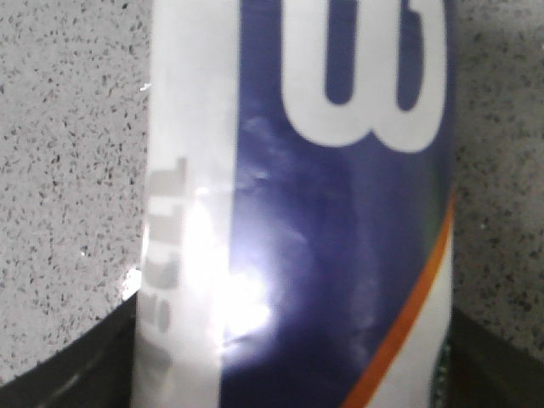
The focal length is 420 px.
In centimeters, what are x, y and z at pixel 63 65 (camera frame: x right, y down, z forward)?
(-7.9, -4.9, 16.2)

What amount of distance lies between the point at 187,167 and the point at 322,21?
3.5 centimetres

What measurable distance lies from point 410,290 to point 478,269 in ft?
0.225

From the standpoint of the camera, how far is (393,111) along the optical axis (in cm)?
7.4

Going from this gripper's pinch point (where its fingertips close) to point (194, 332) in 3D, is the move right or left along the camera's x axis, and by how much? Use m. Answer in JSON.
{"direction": "left", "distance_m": 0.017}

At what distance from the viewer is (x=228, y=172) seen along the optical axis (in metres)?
0.075

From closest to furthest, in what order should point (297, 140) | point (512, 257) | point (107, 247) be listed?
point (297, 140)
point (512, 257)
point (107, 247)

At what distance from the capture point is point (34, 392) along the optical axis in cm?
6.6

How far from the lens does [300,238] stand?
0.074 meters

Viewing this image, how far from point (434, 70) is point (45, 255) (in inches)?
5.85

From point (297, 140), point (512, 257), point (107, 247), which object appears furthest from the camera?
point (107, 247)

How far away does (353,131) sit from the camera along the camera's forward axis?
0.240ft

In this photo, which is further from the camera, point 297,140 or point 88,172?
point 88,172

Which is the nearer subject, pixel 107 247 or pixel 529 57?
pixel 529 57

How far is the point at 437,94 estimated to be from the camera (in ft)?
0.259

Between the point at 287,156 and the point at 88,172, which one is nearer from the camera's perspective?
the point at 287,156

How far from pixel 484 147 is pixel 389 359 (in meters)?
0.087

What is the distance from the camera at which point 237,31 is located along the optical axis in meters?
0.075

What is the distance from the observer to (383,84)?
0.245 ft

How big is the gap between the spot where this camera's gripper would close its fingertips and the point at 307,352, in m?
0.044

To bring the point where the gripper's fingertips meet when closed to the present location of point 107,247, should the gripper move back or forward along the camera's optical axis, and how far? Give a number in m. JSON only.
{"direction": "forward", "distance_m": 0.039}

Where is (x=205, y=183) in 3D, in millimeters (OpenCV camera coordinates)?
(-12, -2, 76)

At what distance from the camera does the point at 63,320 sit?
0.516ft

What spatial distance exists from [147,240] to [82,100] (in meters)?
0.100

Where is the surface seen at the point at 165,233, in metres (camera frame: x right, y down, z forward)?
(-0.020, 0.007, 0.079)

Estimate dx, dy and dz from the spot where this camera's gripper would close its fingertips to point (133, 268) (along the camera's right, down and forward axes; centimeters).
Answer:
(-5.3, -0.5, 3.7)
